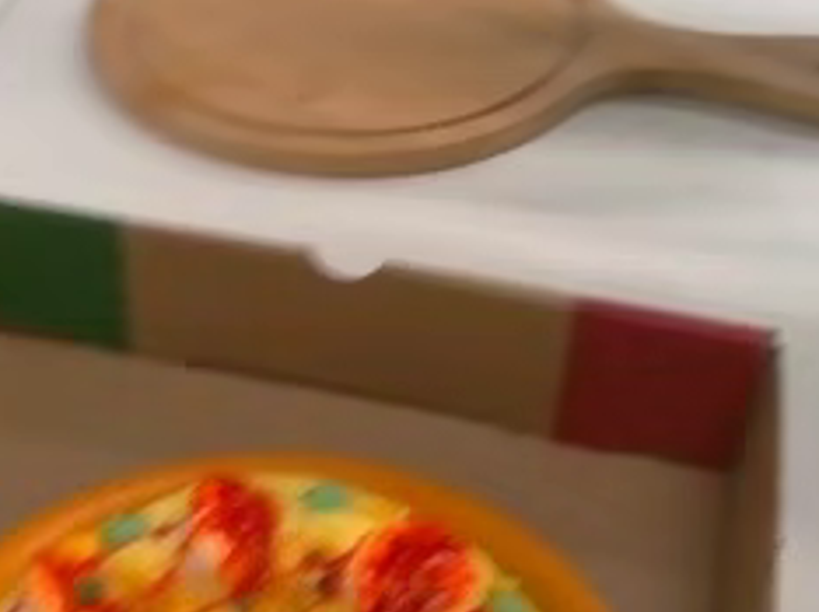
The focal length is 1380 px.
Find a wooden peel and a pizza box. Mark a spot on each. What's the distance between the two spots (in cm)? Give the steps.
Wooden peel: at (302, 36), depth ≈ 50.4 cm
Pizza box: at (54, 351), depth ≈ 39.2 cm
Offset in the image plane ≈ 14.0 cm
Depth offset = 50.4 - 39.2 = 11.2 cm
Straight-line distance = sqrt(offset in the image plane^2 + depth offset^2) = sqrt(14.0^2 + 11.2^2) = 17.9 cm
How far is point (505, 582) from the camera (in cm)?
31.0
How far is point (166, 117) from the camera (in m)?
0.467
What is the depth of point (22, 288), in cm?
38.2
